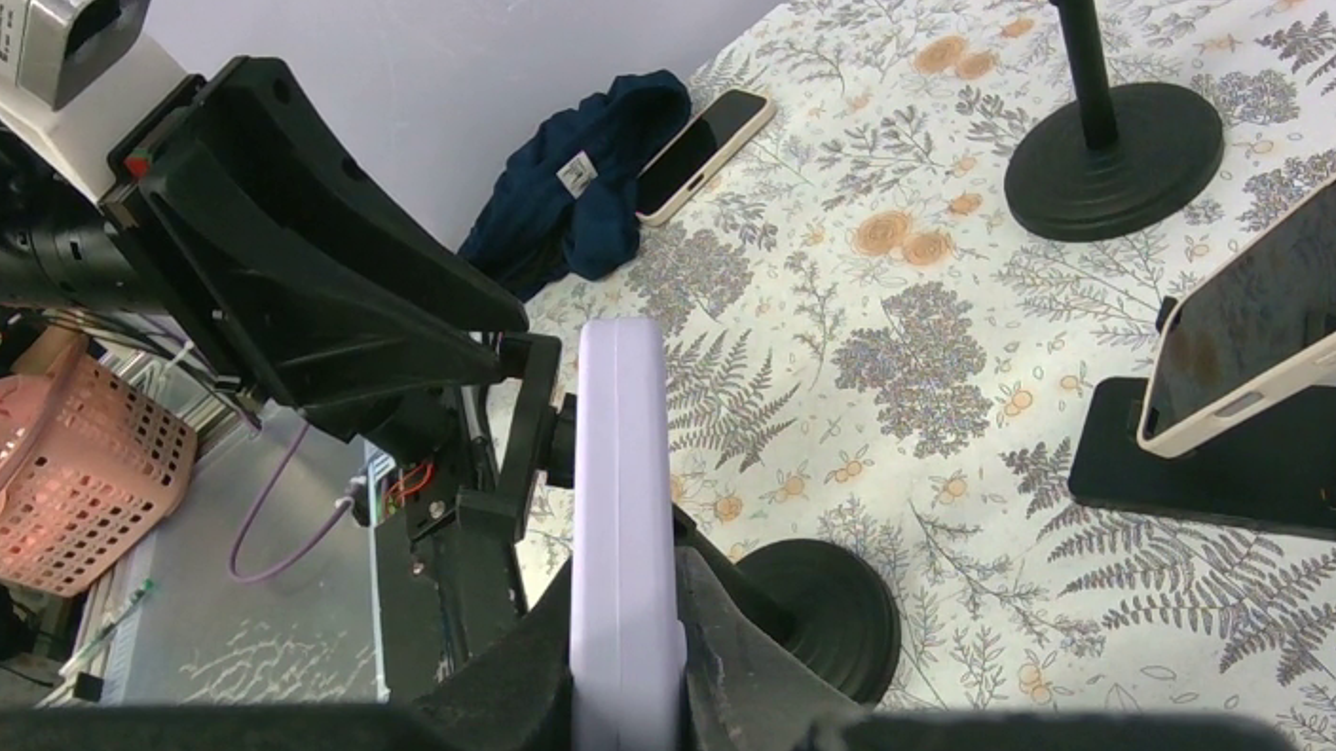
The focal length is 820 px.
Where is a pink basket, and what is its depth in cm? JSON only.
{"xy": [52, 495], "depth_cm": 88.6}
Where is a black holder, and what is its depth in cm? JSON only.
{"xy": [1118, 158], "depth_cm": 45.9}
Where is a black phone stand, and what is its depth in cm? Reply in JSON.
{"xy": [1287, 476], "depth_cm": 34.0}
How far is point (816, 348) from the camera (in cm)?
53.6
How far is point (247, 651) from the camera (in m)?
0.716
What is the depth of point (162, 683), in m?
0.768
